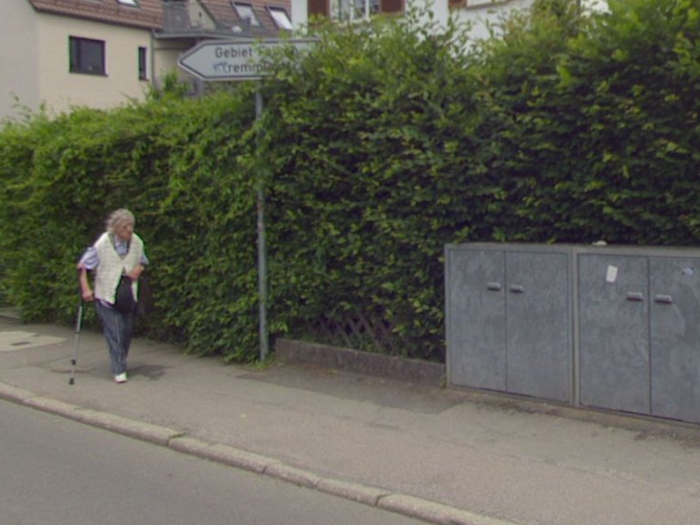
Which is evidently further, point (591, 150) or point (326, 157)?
point (326, 157)

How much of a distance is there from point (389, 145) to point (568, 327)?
2.25 m

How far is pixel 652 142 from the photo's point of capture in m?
6.17

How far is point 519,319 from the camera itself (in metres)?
6.58

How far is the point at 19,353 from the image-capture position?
10.2 meters

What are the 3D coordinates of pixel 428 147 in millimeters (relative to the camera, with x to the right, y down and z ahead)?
(641, -903, 7360)

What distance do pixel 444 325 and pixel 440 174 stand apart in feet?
3.85

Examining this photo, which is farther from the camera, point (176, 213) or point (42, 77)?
point (42, 77)

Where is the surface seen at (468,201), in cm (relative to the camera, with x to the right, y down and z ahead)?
(94, -46, 719)

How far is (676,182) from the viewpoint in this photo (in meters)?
6.18

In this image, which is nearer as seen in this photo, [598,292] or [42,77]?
[598,292]

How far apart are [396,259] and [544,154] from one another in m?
1.58

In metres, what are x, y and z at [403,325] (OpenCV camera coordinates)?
(0.45, 0.49, 7.56)

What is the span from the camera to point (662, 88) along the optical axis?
20.1 ft

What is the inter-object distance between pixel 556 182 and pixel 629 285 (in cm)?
128

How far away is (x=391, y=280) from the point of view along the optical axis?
7.77 m

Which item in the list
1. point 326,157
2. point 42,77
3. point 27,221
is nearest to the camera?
point 326,157

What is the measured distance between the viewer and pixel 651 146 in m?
6.21

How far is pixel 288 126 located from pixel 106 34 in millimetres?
29736

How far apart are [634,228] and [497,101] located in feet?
4.63

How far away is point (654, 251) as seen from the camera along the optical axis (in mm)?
5713

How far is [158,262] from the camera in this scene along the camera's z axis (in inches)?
390

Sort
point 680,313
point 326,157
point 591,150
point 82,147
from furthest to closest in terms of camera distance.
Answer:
point 82,147 → point 326,157 → point 591,150 → point 680,313
